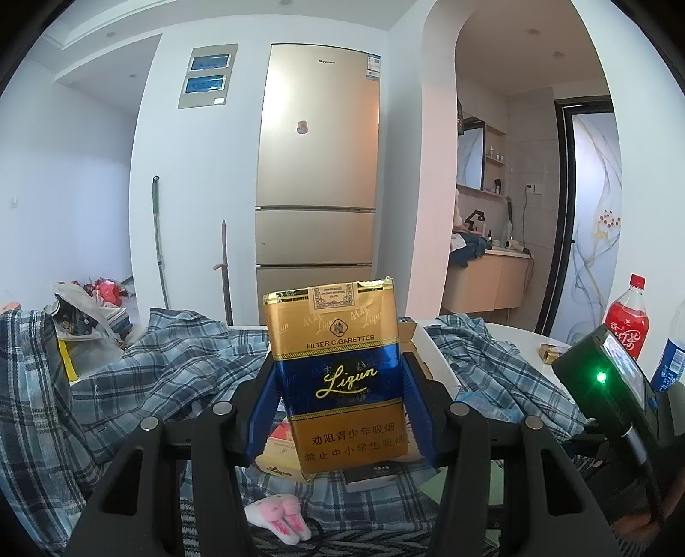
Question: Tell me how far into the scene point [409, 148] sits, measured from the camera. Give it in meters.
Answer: 1.288 meters

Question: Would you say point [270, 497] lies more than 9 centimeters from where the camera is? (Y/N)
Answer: Y

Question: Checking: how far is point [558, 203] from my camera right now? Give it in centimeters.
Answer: 140.8 centimeters

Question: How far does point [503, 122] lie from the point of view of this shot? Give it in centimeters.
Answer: 166.9 centimeters

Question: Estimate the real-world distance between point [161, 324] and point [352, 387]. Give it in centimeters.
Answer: 43.4 centimeters

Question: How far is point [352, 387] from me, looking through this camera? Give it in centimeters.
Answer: 10.4 centimeters

